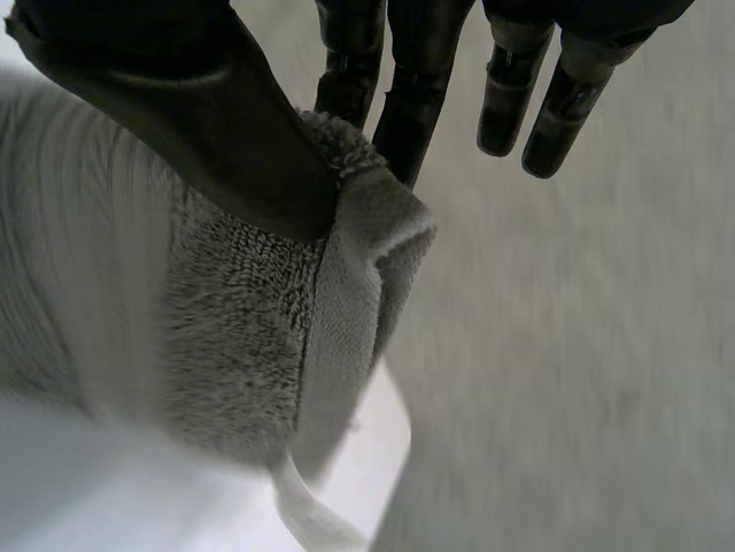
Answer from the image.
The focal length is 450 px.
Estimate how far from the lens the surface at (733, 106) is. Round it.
approx. 49 cm
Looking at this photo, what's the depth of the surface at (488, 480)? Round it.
approx. 63 cm
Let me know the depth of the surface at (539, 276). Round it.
approx. 57 cm
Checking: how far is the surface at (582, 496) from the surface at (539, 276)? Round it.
approx. 30 cm
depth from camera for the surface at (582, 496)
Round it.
approx. 60 cm
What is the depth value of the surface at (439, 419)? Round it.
approx. 64 cm
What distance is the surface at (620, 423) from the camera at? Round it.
approx. 57 cm
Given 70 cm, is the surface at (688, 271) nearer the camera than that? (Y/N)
Y
